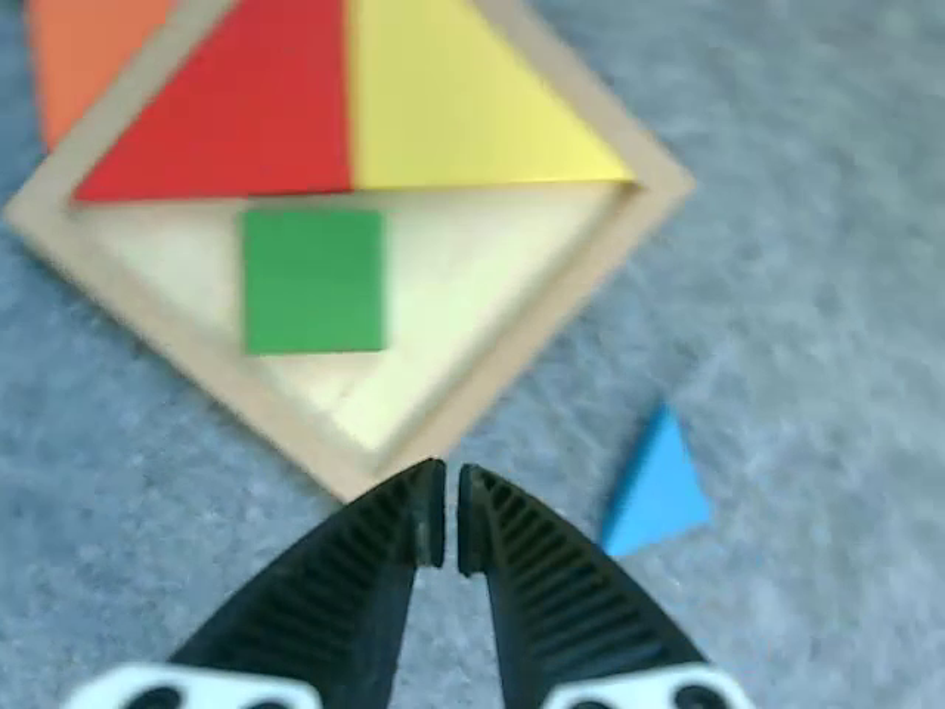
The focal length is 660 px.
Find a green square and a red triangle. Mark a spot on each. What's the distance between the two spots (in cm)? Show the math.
Green square: at (313, 287), depth ≈ 16.5 cm
Red triangle: at (247, 121), depth ≈ 15.9 cm
Gap in the image plane ≈ 4.1 cm
Depth gap = 16.5 − 15.9 = 0.6 cm
Total distance = √(gap in the image plane² + depth gap²) = √(4.1² + 0.6²) = 4.1 cm
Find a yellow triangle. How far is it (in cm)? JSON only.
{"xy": [451, 107], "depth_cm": 16.2}
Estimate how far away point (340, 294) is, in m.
0.17
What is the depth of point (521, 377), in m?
0.18
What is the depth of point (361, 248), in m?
0.16
